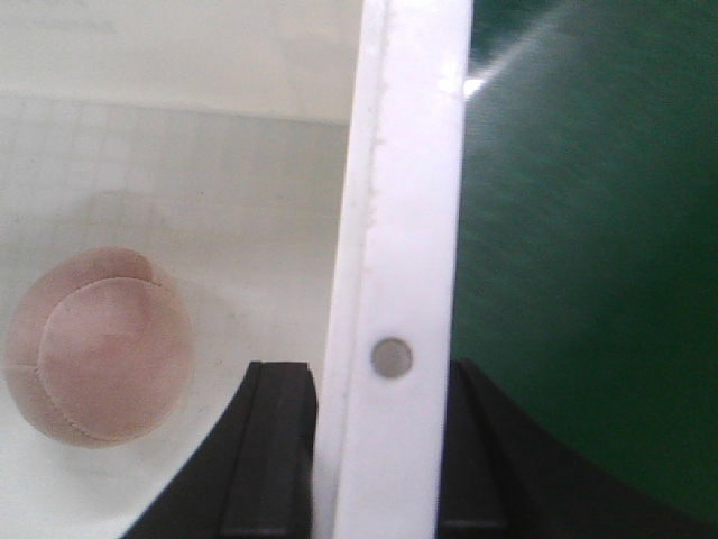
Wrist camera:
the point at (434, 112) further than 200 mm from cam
No.

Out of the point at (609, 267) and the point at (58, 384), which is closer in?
I'd say the point at (58, 384).

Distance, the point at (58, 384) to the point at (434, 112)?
My estimate is 246 mm.

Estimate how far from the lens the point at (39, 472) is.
Depth: 282 mm.

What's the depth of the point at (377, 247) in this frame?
About 85 mm.

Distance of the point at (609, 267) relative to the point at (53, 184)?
Estimated: 340 mm.

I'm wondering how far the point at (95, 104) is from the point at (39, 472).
It comes to 204 mm.

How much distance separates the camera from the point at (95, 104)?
The point at (95, 104) sits about 334 mm away.

